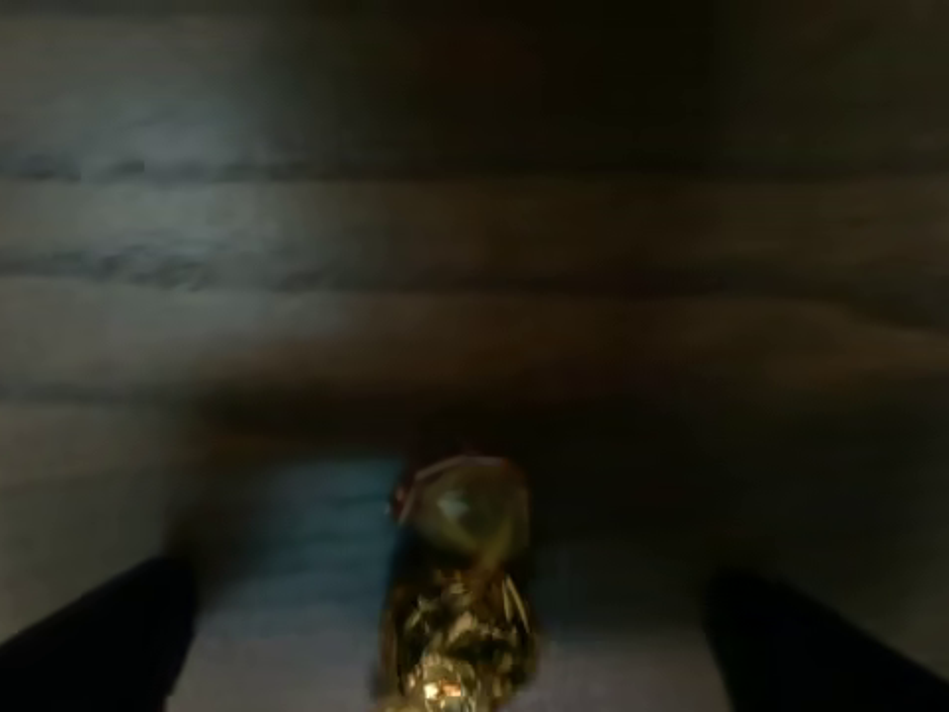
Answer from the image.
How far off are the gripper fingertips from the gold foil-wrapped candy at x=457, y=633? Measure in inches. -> approx. 0.6 in
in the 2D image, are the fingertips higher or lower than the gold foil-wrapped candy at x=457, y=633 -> higher
